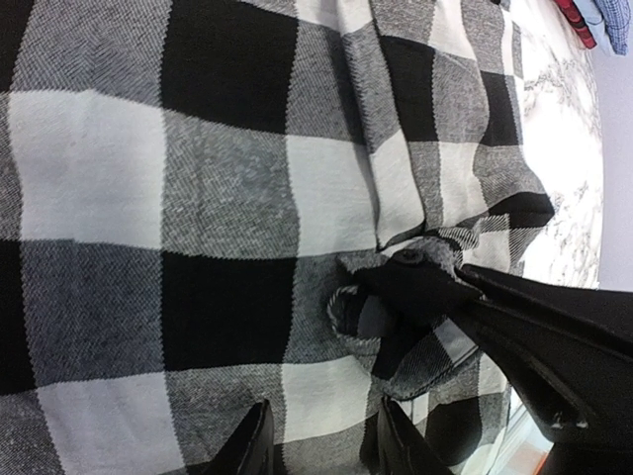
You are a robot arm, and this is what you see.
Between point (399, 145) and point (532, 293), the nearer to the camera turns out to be point (532, 293).
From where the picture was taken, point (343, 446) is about 12.7 cm away.
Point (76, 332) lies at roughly 6.9 cm from the camera.
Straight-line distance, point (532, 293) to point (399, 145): 6.9 cm.
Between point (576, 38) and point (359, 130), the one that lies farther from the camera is point (576, 38).
